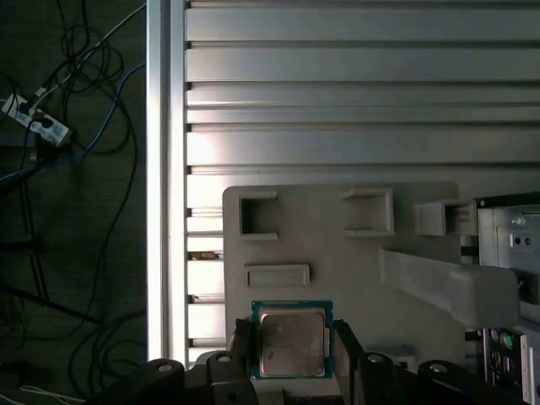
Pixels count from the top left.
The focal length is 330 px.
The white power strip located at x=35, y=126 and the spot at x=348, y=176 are 1183mm apart.
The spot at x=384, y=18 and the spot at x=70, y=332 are 1282mm apart.
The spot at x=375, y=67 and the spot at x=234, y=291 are 249mm apart.
